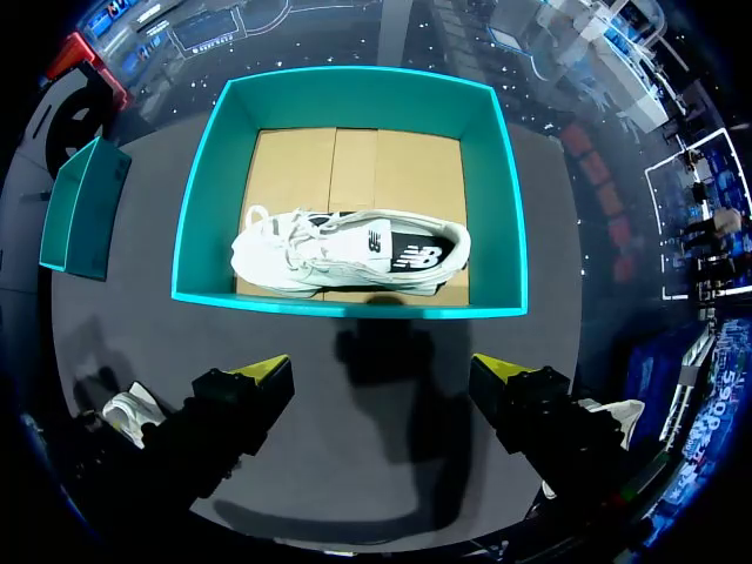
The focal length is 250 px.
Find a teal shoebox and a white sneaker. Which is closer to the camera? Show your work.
Teal shoebox: pixel (320, 96), depth: about 28.6 cm
White sneaker: pixel (299, 253), depth: about 25.6 cm
Depths: 25.6 < 28.6
Closer to the camera: white sneaker
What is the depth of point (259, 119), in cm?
32.1
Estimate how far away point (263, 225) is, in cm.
27.4
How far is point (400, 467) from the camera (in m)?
0.321
